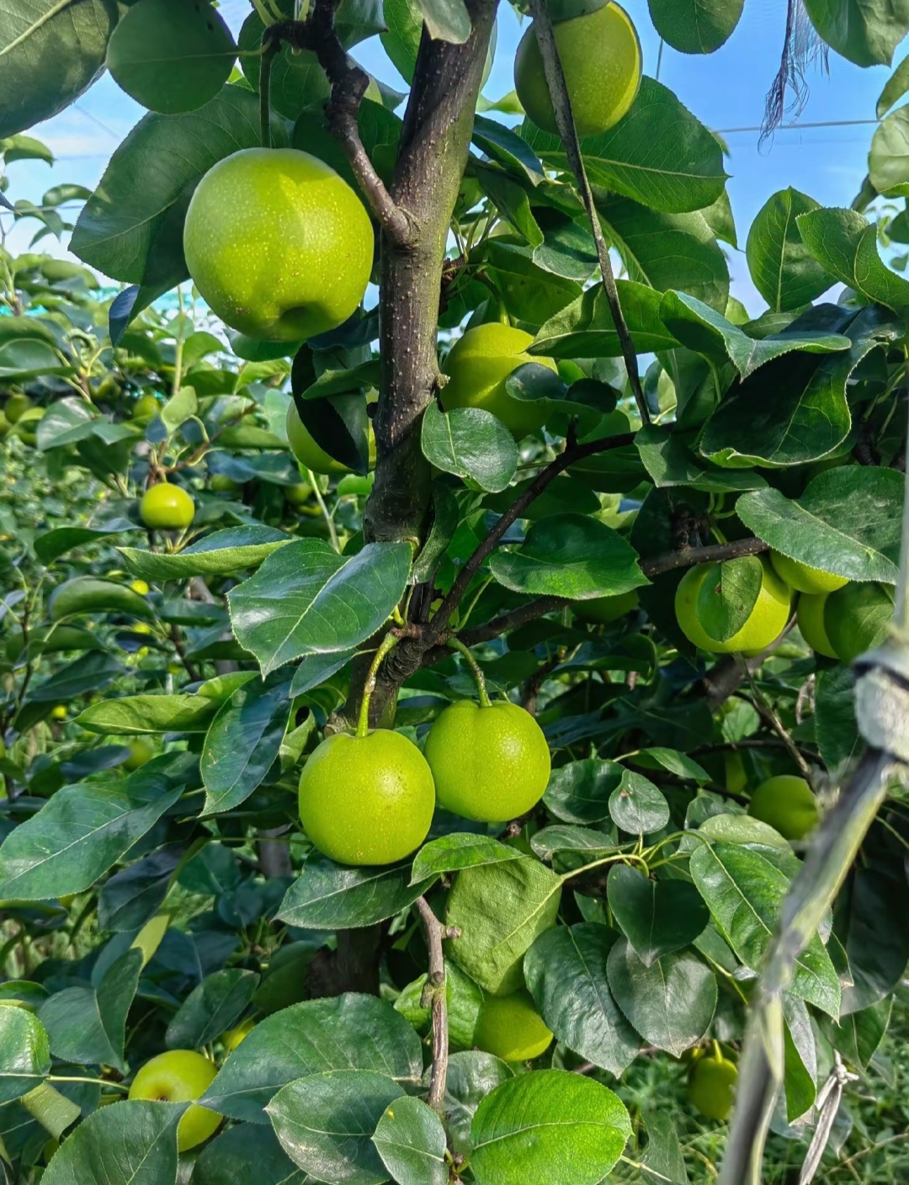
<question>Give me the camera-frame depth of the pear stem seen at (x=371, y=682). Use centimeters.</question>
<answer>52.1 centimeters</answer>
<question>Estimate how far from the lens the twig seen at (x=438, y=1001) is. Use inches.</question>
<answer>20.3 inches</answer>
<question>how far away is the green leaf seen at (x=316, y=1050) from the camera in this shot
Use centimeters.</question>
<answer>50.2 centimeters</answer>
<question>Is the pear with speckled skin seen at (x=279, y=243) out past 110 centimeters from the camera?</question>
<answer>Nope</answer>
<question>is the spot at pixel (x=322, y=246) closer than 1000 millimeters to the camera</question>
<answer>Yep</answer>
